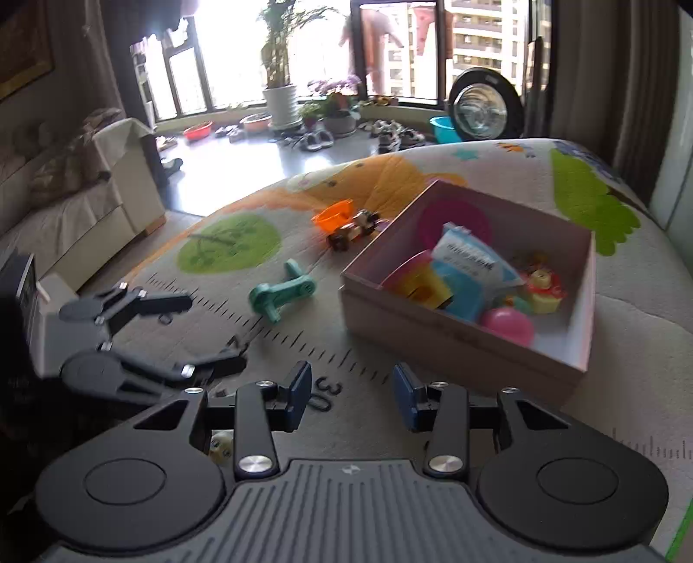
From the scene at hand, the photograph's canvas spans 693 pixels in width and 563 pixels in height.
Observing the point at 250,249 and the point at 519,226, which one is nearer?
the point at 519,226

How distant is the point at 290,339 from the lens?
0.29 metres

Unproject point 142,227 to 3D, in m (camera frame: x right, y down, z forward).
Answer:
(-1.125, -0.357, 1.445)

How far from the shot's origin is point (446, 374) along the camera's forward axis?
249mm

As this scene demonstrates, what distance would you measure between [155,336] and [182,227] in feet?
4.82

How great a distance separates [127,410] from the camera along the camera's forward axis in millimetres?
134

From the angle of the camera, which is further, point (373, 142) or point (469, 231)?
point (373, 142)

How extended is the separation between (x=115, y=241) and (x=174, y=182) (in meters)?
0.97

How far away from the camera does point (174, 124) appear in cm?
334.7

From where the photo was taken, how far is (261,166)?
202.8 cm

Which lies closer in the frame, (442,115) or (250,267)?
(250,267)

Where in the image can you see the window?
(401, 61)

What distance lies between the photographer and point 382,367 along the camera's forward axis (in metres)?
0.27

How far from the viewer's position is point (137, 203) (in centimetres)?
135.2

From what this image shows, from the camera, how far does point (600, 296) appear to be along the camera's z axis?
0.943 feet

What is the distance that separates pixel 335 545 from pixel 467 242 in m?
0.29

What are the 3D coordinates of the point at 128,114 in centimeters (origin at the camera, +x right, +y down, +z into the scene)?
(-131.5, -105.7, 133.9)

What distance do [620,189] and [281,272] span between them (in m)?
0.57
